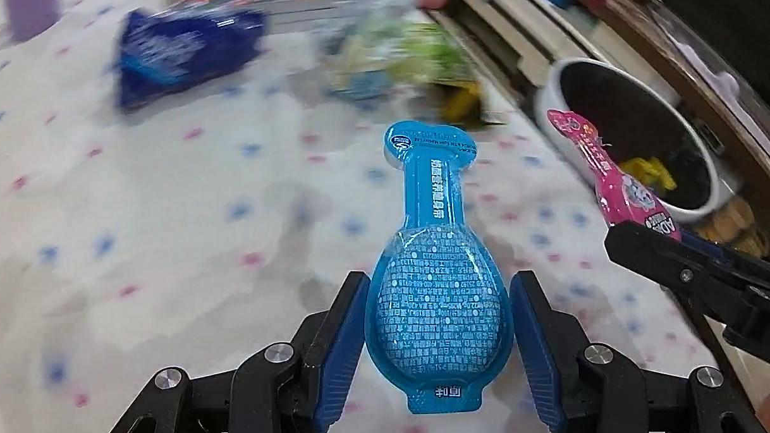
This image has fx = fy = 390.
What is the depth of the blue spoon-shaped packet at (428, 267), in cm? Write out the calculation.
Actual size ≈ 3.6 cm
Opposite edges: (375, 267), (497, 267)
Size in the image = 497 − 375 = 122 px
Depth = focal length × actual size / size in the image = 390 × 3.6 / 122 = 11.5 cm
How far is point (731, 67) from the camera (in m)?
0.823
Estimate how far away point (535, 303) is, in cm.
9.4
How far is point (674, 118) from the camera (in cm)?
38.2
